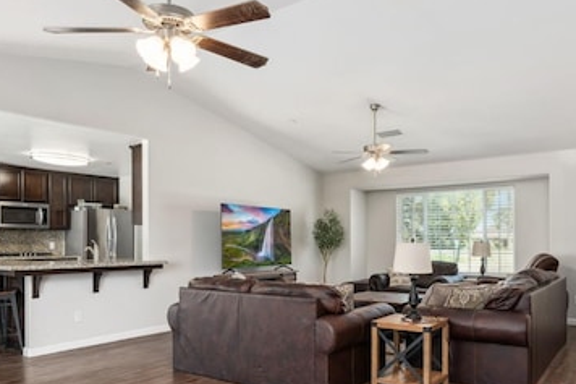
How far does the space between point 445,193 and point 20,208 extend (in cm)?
702

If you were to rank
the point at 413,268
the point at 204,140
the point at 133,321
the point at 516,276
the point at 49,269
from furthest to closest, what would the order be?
the point at 204,140, the point at 133,321, the point at 49,269, the point at 516,276, the point at 413,268

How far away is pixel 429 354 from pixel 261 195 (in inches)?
202

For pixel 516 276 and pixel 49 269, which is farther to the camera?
pixel 49 269

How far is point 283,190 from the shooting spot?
8698mm

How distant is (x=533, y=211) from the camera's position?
776 centimetres

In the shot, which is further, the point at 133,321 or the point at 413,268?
the point at 133,321

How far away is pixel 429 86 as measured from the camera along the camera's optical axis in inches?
225

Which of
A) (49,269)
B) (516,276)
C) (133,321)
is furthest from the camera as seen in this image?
(133,321)

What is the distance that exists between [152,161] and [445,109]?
12.3ft

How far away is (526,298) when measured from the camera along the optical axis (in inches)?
146

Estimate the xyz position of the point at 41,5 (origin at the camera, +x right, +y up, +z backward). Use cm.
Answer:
(-187, 139, -414)

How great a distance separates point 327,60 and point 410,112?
1.52m

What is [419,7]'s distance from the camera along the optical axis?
4323 mm

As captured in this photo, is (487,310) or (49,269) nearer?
(487,310)

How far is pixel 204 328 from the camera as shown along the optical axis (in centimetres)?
430

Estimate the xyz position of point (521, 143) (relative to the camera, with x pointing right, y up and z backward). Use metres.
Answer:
(3.29, 0.67, -6.99)

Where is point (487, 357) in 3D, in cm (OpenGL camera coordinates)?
(157, -130, -375)

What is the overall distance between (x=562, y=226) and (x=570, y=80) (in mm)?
2577

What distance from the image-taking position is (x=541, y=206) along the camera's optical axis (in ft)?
25.2

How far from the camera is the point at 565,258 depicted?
6.87 metres

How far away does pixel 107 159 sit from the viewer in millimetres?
7895

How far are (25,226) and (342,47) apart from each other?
599cm
